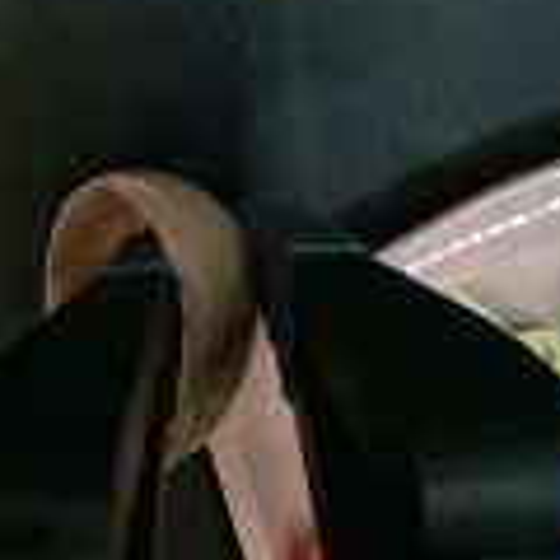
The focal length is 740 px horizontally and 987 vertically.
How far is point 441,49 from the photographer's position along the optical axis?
0.161 meters

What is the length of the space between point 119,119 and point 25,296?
0.134ft

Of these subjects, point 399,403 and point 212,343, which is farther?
point 212,343

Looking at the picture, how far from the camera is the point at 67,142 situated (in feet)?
0.509

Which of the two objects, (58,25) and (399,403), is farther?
(58,25)

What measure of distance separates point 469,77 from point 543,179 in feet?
0.079

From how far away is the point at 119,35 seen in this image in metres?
0.148

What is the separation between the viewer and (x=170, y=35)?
15.0 centimetres

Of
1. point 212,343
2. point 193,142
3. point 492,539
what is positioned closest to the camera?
point 492,539

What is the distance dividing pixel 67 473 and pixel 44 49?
0.308 ft

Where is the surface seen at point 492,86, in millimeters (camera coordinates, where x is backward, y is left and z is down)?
(-167, -47, -33)

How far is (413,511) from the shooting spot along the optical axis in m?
0.079

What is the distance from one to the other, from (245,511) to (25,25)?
0.102 m

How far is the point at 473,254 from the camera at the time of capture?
0.568 feet

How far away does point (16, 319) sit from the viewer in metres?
0.171

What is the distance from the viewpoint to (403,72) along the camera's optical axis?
162mm

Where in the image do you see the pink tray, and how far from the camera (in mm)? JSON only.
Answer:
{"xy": [543, 221], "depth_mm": 173}

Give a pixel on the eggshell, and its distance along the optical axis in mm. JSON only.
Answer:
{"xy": [212, 282], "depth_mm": 134}

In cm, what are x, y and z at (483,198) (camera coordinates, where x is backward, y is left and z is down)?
(-17.0, -4.5, -1.4)
